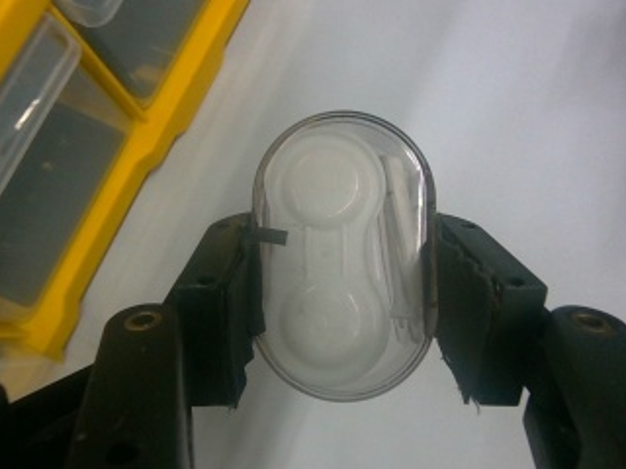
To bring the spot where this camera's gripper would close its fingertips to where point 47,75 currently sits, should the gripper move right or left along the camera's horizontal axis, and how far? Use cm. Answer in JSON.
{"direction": "left", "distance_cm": 10.1}

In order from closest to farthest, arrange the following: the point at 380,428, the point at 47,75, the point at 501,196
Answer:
the point at 47,75 < the point at 380,428 < the point at 501,196

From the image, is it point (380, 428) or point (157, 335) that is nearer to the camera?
point (157, 335)

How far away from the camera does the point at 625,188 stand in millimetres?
231

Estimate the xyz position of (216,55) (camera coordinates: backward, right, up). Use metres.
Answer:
(-0.243, -0.056, 0.104)

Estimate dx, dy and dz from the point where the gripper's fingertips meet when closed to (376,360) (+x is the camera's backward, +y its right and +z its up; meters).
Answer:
(0.030, 0.006, -0.017)

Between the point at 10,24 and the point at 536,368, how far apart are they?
0.170 metres

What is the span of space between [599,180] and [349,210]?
0.212 meters

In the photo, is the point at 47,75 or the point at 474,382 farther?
the point at 47,75

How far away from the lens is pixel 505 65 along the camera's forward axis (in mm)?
249

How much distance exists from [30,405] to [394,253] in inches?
2.56

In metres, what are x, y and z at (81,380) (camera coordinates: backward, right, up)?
(-0.065, -0.036, -0.023)

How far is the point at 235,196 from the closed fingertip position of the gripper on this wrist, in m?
0.136

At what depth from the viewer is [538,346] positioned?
0.067 meters

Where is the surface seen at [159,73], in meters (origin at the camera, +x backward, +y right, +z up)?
(-0.220, -0.081, 0.085)

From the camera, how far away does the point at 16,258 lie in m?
0.178

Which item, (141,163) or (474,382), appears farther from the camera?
(141,163)

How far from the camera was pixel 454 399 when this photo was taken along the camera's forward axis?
0.687 feet

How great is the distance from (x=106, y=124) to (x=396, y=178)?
0.554 ft

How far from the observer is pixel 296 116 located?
0.246 metres

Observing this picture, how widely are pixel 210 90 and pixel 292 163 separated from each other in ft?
0.633

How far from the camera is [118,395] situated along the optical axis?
0.170 feet

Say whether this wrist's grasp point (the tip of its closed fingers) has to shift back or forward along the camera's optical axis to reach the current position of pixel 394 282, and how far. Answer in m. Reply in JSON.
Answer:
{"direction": "back", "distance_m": 0.030}

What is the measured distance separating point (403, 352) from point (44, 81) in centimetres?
15.1

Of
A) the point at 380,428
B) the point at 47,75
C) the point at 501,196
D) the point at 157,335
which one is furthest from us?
the point at 501,196

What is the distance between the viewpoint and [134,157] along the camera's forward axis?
0.218 metres

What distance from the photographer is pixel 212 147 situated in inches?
9.61
